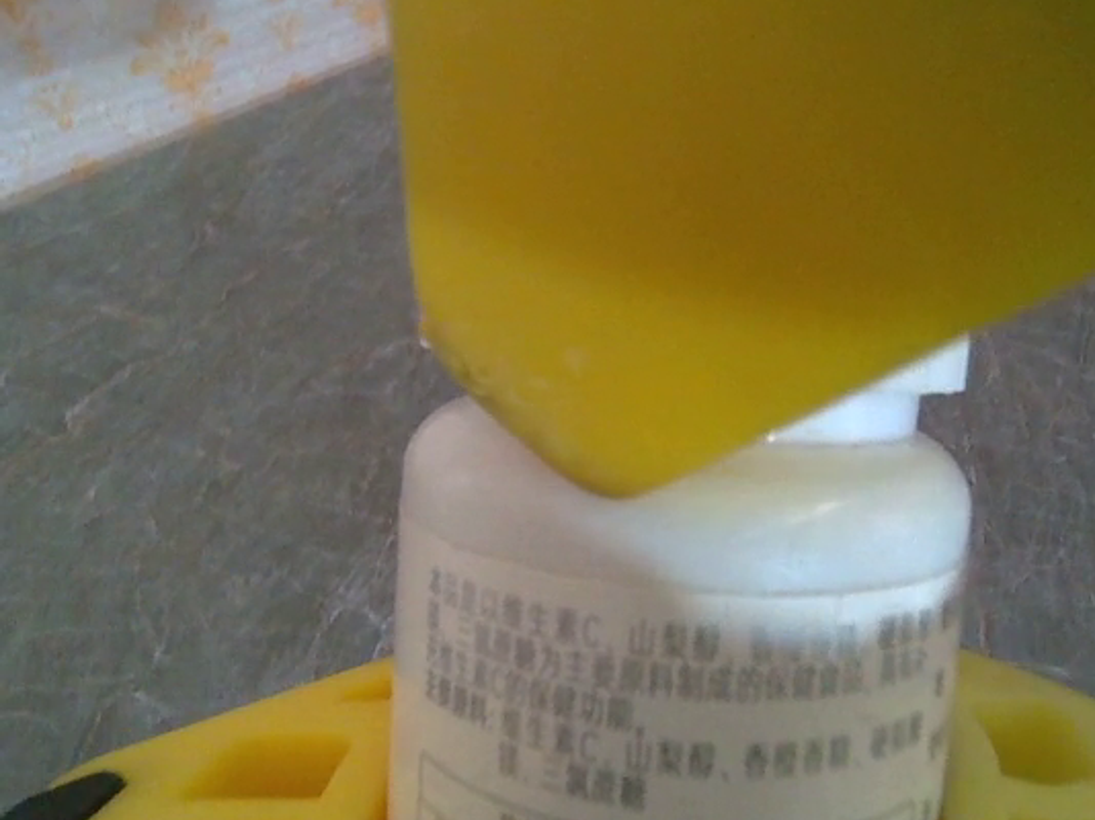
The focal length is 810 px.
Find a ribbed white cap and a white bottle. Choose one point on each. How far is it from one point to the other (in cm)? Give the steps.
Ribbed white cap: at (882, 413), depth: about 5.9 cm
White bottle: at (700, 669), depth: about 5.1 cm
Difference in the image plane: about 2.1 cm
Depth difference = 5.9 - 5.1 = 0.8 cm
Straight-line distance = sqrt(difference in the image plane^2 + depth difference^2) = sqrt(2.1^2 + 0.8^2) = 2.2 cm
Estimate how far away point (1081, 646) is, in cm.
25.6
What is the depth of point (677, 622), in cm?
5.1
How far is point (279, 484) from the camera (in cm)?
28.0
